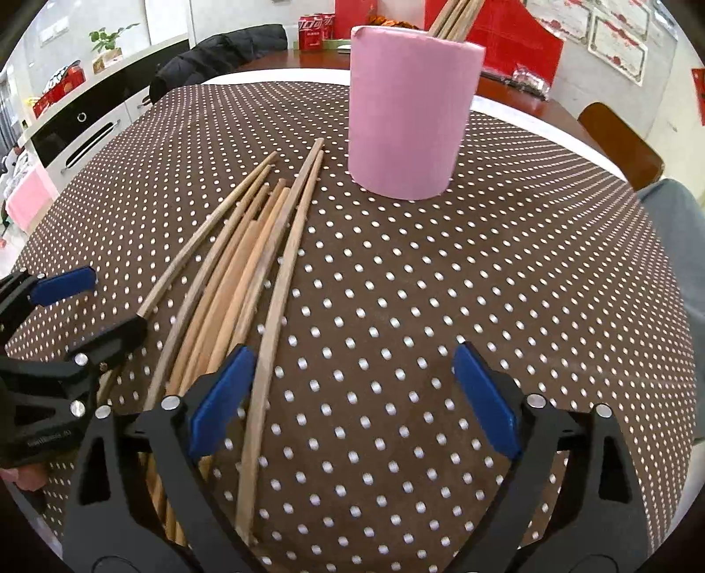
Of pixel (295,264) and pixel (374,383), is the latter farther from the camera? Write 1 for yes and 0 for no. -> 0
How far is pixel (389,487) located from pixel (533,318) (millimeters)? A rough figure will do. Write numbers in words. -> one hundred fifteen millimetres
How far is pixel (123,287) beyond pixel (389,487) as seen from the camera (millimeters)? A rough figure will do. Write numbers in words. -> forty-eight millimetres
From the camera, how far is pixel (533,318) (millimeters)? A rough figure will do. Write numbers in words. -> one hundred twenty-eight millimetres
